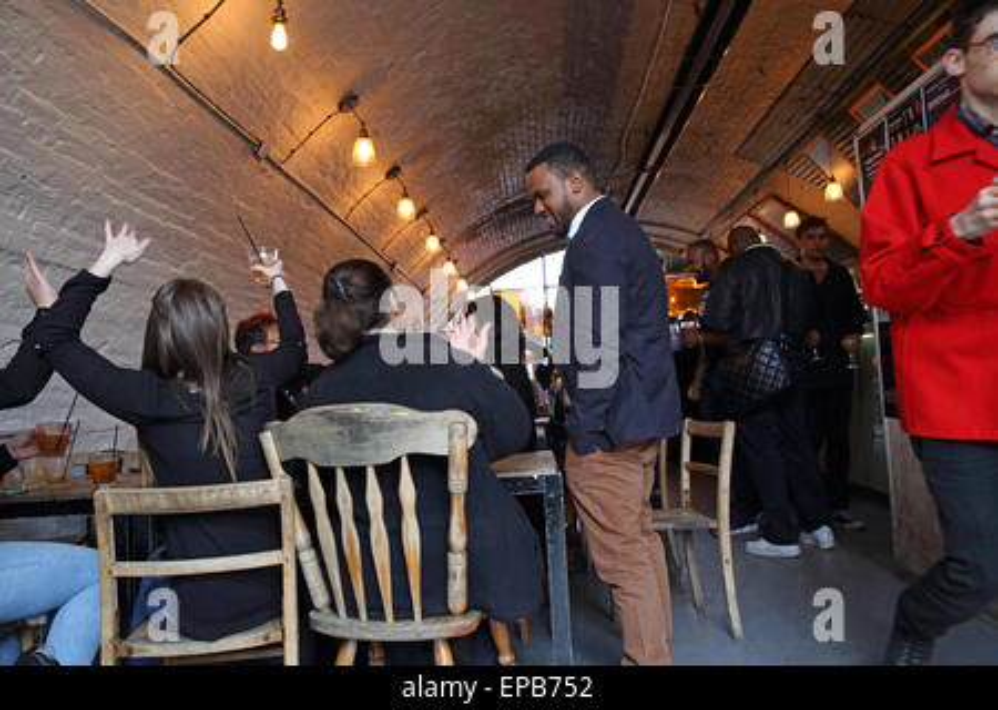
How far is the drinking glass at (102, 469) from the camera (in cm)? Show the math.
Edges: (104, 451), (104, 484)
True span: about 10.6 cm
Span in pixels = 484 - 451 = 33 px
Focal length: about 670 px
Distance from the camera = focal length * true span / span in pixels = 670 * 10.6 / 33 = 215.2 cm
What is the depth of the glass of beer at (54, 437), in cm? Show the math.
Edges: (31, 436), (72, 436)
True span: about 12.8 cm
Span in pixels = 72 - 31 = 41 px
Distance from the camera = focal length * true span / span in pixels = 670 * 12.8 / 41 = 209.2 cm
